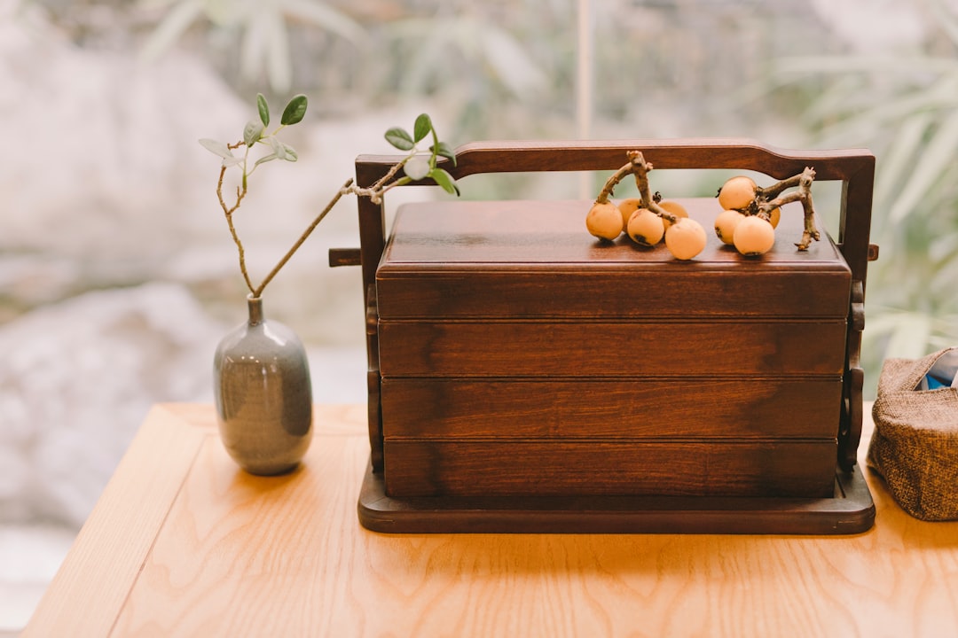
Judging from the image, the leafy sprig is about 7 in long.
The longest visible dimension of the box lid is 13 in.
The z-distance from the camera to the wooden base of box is 43 in.
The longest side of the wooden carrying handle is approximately 15 in.
